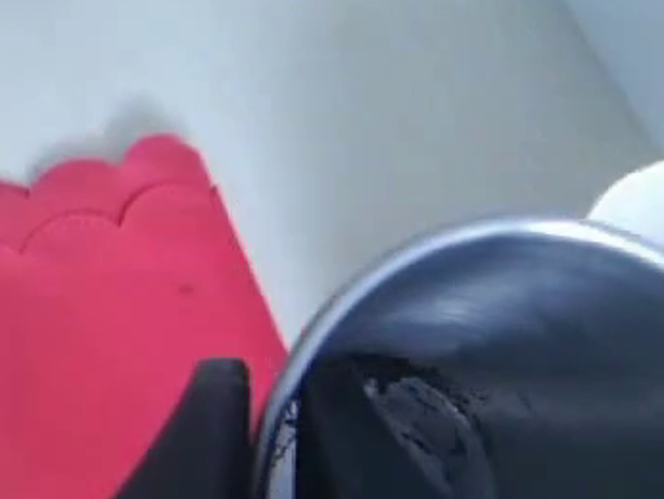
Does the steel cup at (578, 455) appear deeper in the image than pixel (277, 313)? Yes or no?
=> No
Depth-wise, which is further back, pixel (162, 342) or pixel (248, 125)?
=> Pixel (248, 125)
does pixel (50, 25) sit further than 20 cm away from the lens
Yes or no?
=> Yes
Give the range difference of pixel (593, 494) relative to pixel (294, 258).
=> -23.1 cm
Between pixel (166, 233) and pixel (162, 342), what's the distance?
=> 4.4 cm
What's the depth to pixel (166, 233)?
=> 36.0 cm
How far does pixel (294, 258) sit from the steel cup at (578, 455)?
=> 23.6 cm
